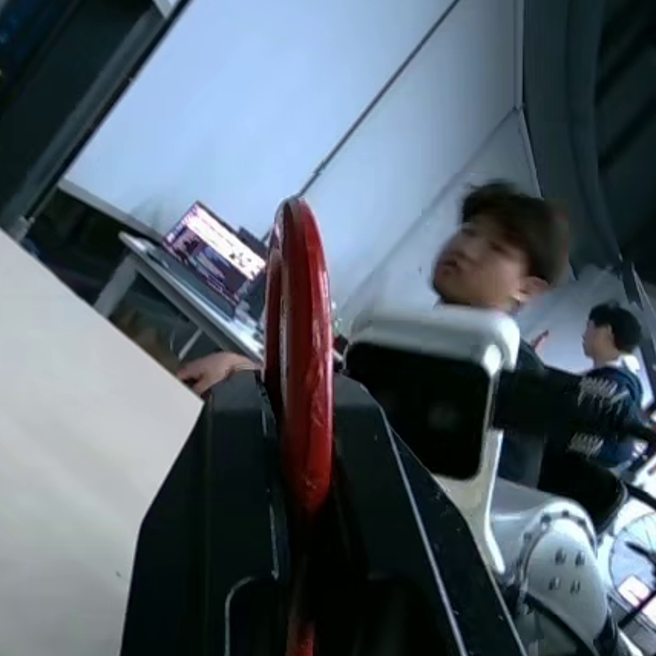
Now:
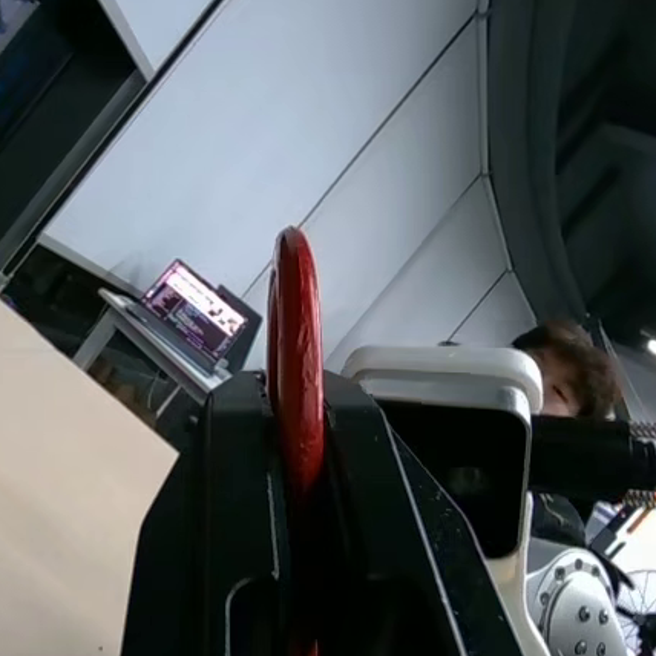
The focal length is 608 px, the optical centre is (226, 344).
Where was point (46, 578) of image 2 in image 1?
[67, 508]
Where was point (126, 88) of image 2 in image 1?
[143, 24]
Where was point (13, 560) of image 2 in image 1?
[36, 492]
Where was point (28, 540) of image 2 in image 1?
[50, 474]
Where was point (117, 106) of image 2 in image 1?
[133, 44]
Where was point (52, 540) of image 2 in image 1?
[73, 474]
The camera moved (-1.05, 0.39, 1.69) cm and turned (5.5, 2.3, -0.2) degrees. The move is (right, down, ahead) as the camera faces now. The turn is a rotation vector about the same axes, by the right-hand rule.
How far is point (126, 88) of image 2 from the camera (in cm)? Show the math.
Match in image 1: (143, 24)
Lens distortion: small
Corrected for the turn = (143, 24) rotated by (-5.5, -2.3, 0.2) degrees = (123, 93)
Disparity in y = 93 - 88 = 5 px, too small to triangulate
Estimated depth ≈ 139.9 cm
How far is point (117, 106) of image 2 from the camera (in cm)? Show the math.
Match in image 1: (133, 44)
Lens distortion: small
Corrected for the turn = (133, 44) rotated by (-5.5, -2.3, 0.2) degrees = (113, 111)
Disparity in y = 111 - 106 = 5 px, too small to triangulate
Estimated depth ≈ 141.6 cm
